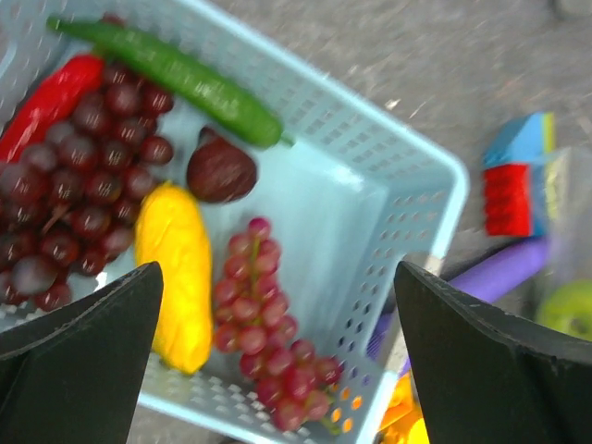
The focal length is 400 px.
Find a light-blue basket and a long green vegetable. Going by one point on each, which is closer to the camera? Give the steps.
Light-blue basket: at (360, 191), depth ≈ 33.4 cm
Long green vegetable: at (145, 53), depth ≈ 23.8 cm
Depths: 23.8 < 33.4
Answer: long green vegetable
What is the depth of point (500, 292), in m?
0.336
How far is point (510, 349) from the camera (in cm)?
7.4
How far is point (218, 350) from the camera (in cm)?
26.3
